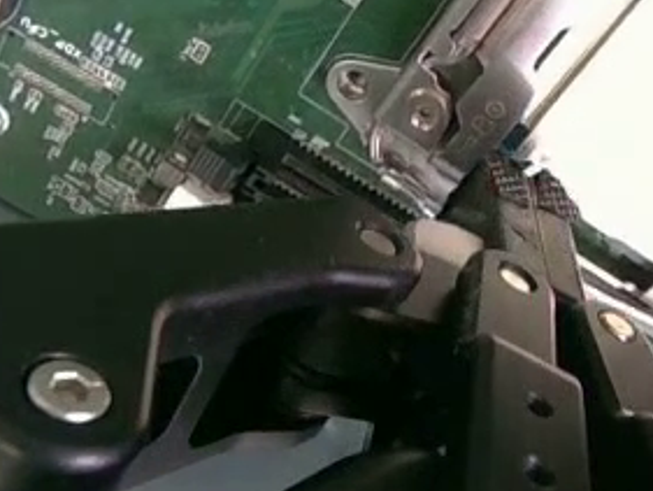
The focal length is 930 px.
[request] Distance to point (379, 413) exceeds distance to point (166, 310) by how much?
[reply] Point (379, 413) sits 3 cm further back.
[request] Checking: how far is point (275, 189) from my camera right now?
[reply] I'd say 17 cm.
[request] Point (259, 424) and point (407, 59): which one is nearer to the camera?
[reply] That's point (259, 424).
